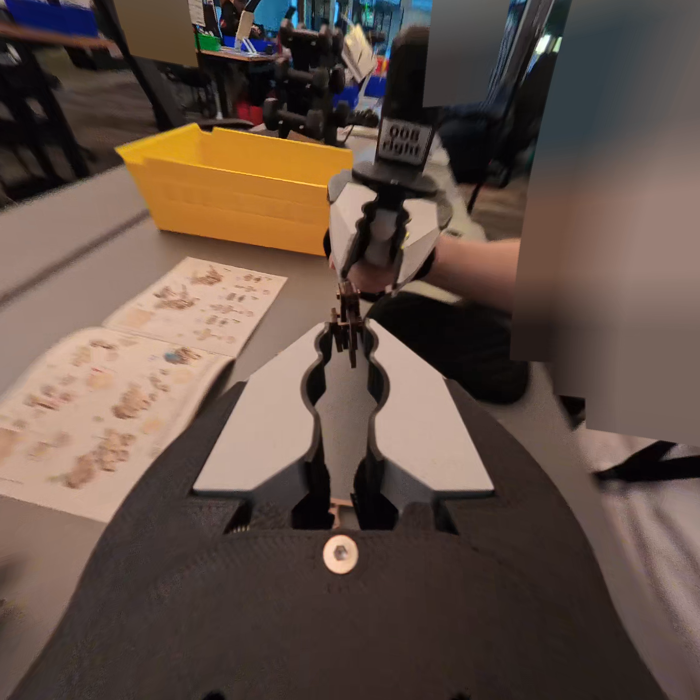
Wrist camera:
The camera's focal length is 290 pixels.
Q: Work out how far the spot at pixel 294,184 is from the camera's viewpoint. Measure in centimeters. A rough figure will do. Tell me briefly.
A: The camera is separated from the spot at pixel 294,184 by 37 centimeters.
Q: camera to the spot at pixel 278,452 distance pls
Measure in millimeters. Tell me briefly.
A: The spot at pixel 278,452 sits 72 millimeters from the camera.
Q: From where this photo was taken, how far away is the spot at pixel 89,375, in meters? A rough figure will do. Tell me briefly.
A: The spot at pixel 89,375 appears at a camera distance of 0.24 meters.
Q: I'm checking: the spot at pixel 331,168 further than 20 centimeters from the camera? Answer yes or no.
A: Yes.
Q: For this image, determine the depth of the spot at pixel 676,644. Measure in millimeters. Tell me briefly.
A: In camera coordinates, the spot at pixel 676,644 has a depth of 175 millimeters.
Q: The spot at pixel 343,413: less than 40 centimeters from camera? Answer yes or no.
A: Yes.
